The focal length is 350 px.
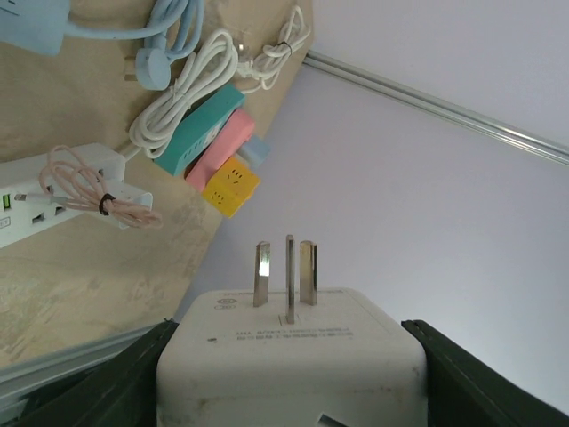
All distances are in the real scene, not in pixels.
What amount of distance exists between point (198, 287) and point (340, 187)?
407mm

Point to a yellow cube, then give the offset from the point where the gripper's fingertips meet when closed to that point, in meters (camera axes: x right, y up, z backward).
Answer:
(233,186), offset (-0.077, 0.075, -0.411)

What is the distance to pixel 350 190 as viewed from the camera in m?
0.815

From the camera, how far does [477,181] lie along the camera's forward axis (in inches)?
31.06

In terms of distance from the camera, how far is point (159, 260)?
1.855ft

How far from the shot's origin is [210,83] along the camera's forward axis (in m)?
0.406

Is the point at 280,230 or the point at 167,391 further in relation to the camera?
the point at 280,230

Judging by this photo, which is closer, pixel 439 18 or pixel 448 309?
pixel 439 18

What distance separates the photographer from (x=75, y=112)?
29.3cm

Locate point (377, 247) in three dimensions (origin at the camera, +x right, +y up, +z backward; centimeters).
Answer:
(20.9, -7.5, -79.1)

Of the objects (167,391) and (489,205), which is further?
(489,205)

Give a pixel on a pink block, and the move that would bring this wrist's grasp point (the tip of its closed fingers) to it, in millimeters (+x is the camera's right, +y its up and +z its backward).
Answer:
[218, 154], offset (-98, 120, -404)

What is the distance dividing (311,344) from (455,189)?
0.815 meters

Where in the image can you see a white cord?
(179,99)

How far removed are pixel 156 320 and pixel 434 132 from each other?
0.733m

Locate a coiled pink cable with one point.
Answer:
(84, 187)

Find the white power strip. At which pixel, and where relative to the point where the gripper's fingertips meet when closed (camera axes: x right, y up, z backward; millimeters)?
(27, 227), offset (-199, 24, -167)

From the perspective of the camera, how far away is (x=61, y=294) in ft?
1.241

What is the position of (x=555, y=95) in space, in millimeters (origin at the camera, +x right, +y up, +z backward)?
(491, 217, -626)

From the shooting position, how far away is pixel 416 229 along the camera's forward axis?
78.9 centimetres

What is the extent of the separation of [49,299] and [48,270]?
0.041 m

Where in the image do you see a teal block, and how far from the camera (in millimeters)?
(200, 133), 426 millimeters

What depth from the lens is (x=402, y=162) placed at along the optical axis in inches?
32.03
